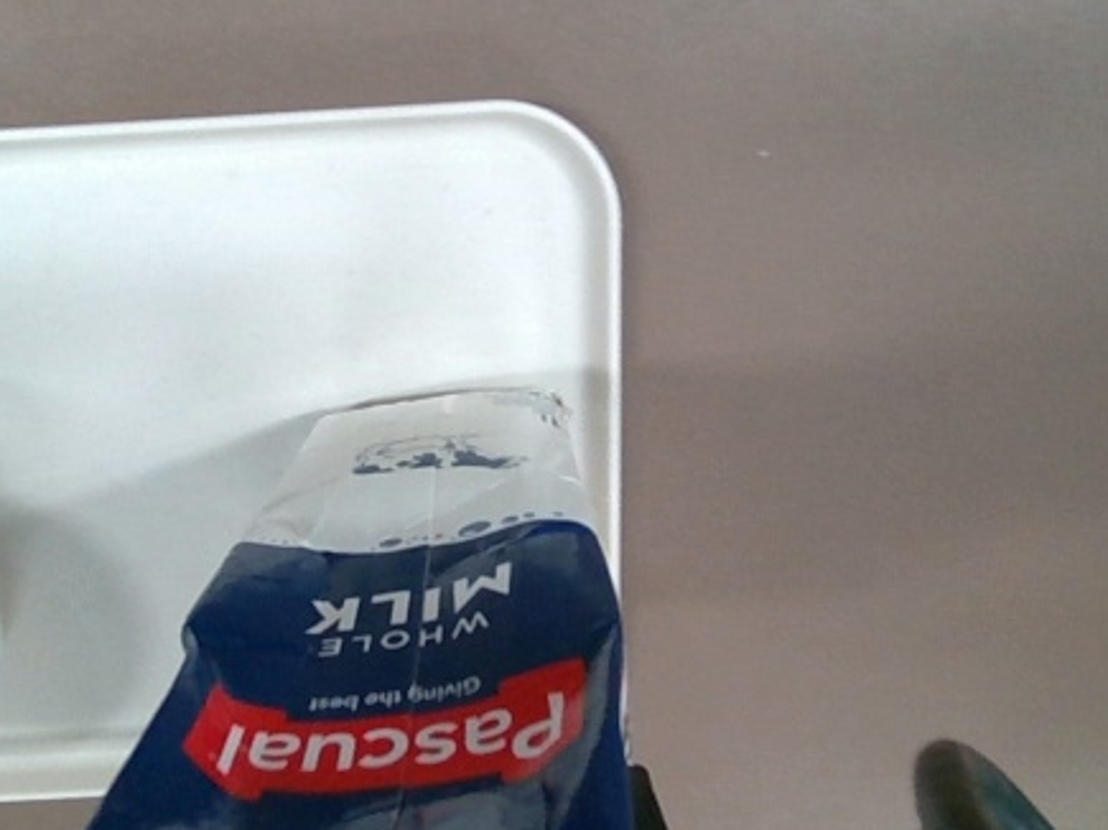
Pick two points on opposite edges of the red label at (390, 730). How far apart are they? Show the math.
Physical size ≈ 5.2 cm
Edge pixels: (184, 746), (583, 717)
Size in the image = √((583 - 184)² + (746 - 717)²) = 400 px
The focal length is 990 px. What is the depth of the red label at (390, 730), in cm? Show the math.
Distance = focal length × physical size / size in the image = 990 × 5.2 / 400 = 12.9 cm
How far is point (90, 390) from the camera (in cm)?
30.2
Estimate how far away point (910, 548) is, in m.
0.333
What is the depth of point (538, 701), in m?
0.131
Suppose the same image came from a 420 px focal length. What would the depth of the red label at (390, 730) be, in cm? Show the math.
Distance = focal length × physical size / size in the image = 420 × 5.2 / 400 = 5.5 cm
